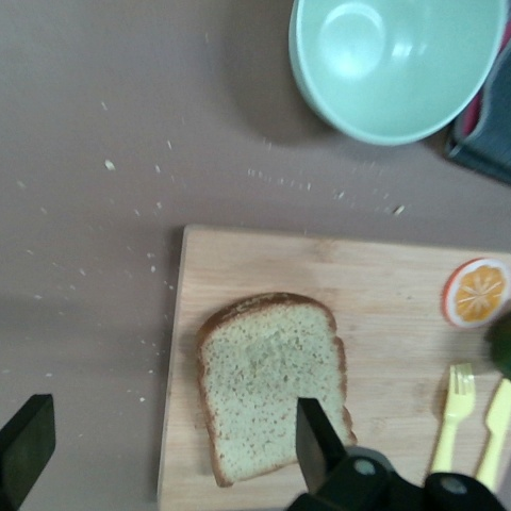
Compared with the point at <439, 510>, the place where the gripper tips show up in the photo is higher.
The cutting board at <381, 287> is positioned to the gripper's right.
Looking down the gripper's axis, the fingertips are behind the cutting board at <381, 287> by 14.4 cm.
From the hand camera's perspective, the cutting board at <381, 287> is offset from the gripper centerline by 2.0 cm up.
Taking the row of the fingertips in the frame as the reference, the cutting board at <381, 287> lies above it.
